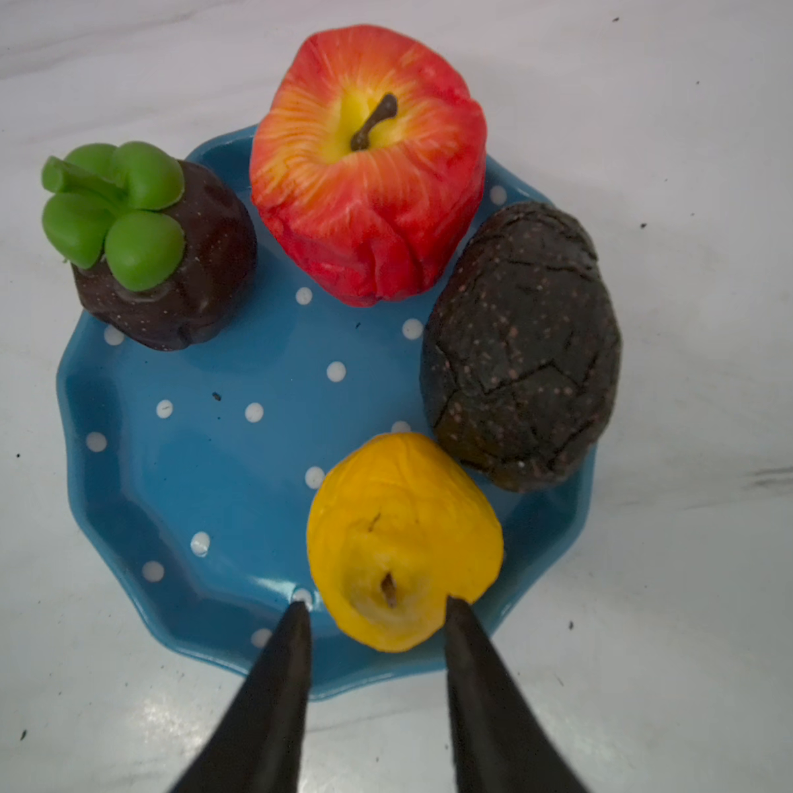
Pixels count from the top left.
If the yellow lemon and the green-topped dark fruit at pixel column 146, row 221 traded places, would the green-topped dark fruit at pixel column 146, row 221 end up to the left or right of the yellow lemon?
right
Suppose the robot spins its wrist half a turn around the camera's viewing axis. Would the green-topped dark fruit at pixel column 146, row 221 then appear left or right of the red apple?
right
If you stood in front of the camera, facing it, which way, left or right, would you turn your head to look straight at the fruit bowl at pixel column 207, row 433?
right
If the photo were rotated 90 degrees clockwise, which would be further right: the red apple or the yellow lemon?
the red apple
